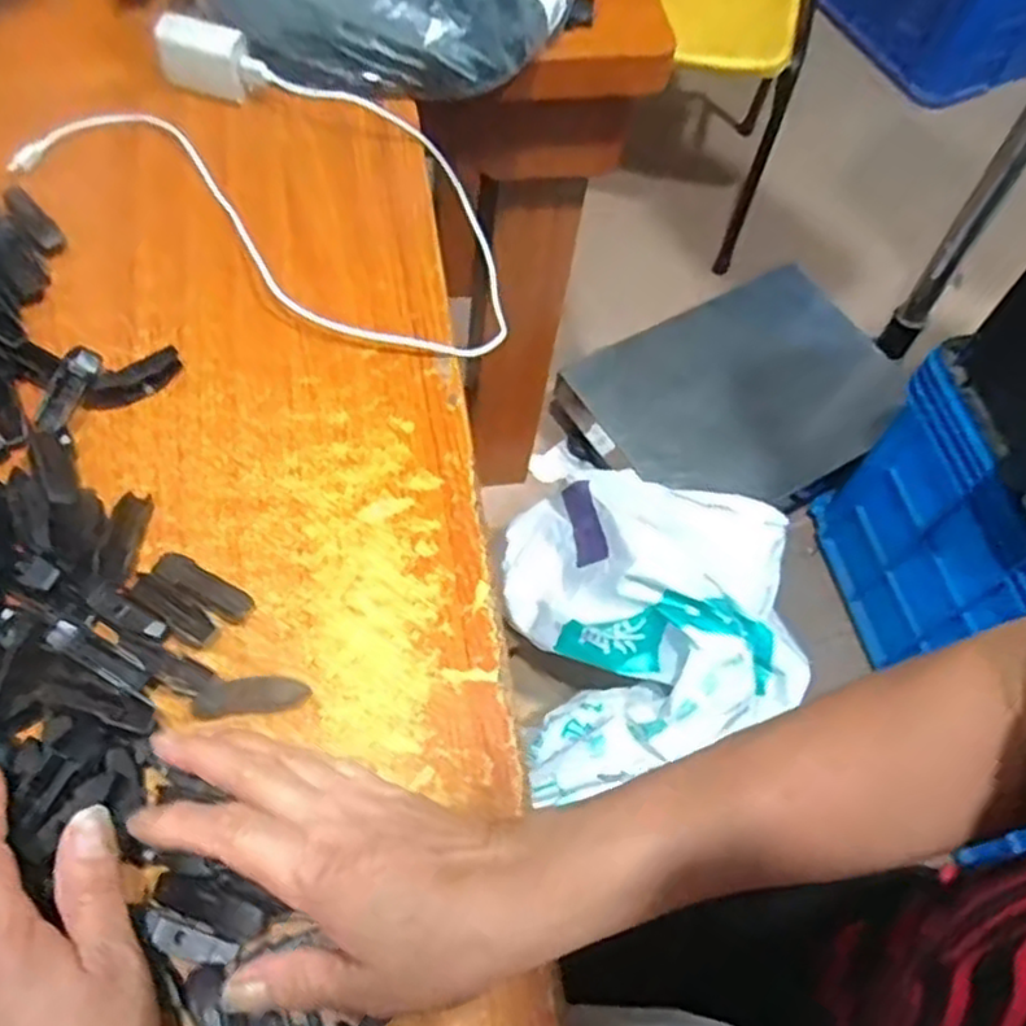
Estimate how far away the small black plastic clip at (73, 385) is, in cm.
44.6
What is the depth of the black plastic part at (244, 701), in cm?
38.7
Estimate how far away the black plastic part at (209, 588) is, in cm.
40.7
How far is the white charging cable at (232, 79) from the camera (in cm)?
53.8
